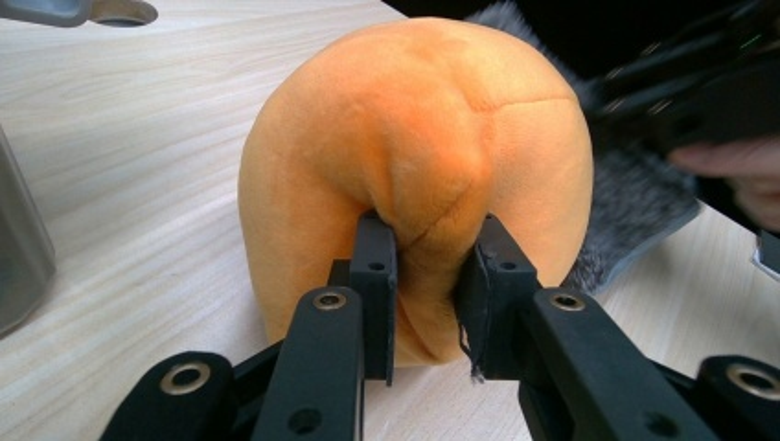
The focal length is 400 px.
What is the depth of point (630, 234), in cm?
20.9
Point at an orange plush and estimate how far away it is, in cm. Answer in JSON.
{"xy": [420, 125], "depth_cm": 8.7}
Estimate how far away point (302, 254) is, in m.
0.10
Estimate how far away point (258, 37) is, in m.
0.31
